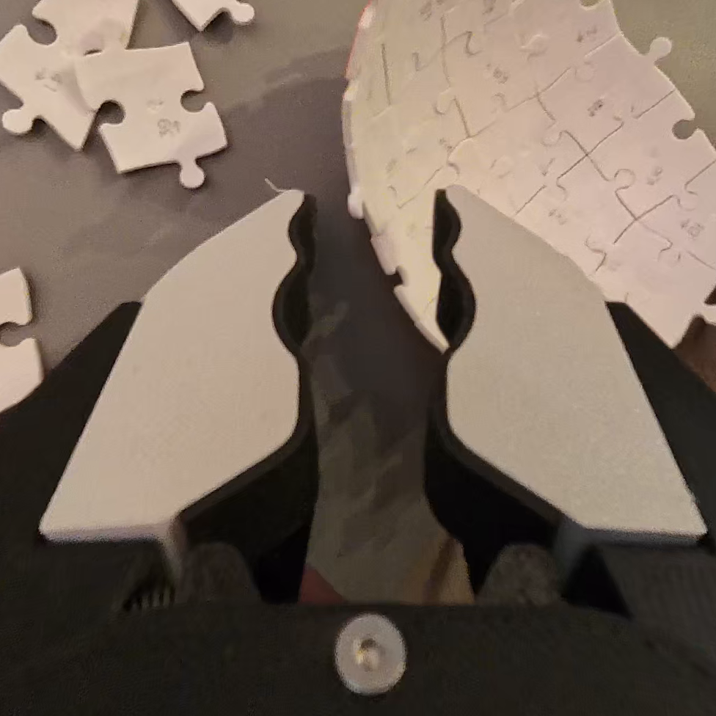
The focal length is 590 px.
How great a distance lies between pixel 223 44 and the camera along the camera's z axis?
5.39 inches

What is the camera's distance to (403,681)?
0.054 m

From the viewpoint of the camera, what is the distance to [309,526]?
0.546 feet

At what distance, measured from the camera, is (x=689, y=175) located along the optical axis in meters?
0.156

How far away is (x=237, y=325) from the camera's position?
0.294ft

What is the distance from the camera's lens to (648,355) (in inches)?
3.29
